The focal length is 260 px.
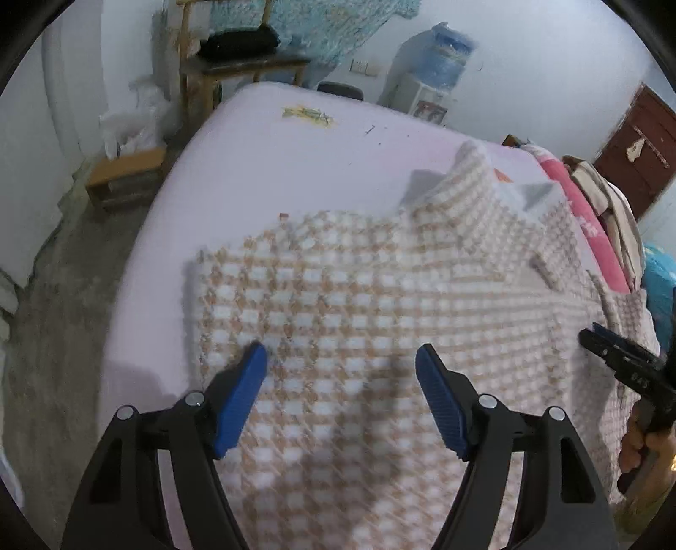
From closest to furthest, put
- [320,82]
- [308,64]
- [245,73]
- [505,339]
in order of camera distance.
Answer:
1. [505,339]
2. [245,73]
3. [308,64]
4. [320,82]

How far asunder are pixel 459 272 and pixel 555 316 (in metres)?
0.101

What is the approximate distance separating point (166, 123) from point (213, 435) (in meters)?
1.295

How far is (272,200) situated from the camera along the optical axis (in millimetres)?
173

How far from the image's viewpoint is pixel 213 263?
0.121m

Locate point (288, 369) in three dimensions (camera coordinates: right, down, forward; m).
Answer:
(-0.022, 0.039, 0.113)

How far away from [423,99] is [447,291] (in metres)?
1.408

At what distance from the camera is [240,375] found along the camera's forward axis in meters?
0.087

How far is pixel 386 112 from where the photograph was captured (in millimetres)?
313

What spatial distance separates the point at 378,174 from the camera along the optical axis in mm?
219

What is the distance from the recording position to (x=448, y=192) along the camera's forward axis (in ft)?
0.545

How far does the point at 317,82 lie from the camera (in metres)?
1.091

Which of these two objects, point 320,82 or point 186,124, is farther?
point 320,82

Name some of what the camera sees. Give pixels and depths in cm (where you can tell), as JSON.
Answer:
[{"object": "low stool", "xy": [127, 174], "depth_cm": 52.6}, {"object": "large beige-and-white checked knit sweater", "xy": [359, 296], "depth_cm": 13.2}, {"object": "water dispenser", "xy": [431, 81]}, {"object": "wooden chair", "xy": [241, 64]}, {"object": "lilac bed", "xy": [262, 169], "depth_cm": 18.7}]

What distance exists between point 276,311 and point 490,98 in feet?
5.839

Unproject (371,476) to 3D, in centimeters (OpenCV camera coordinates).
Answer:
(1.7, 9.2, 9.9)

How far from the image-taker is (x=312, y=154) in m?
0.212

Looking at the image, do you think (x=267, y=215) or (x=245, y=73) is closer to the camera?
(x=267, y=215)
